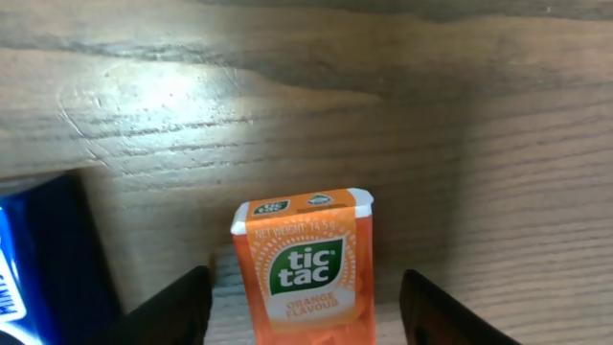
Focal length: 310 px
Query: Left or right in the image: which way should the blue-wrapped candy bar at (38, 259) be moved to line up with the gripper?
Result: right
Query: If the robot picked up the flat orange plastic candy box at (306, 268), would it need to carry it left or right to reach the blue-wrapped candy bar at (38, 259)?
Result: left
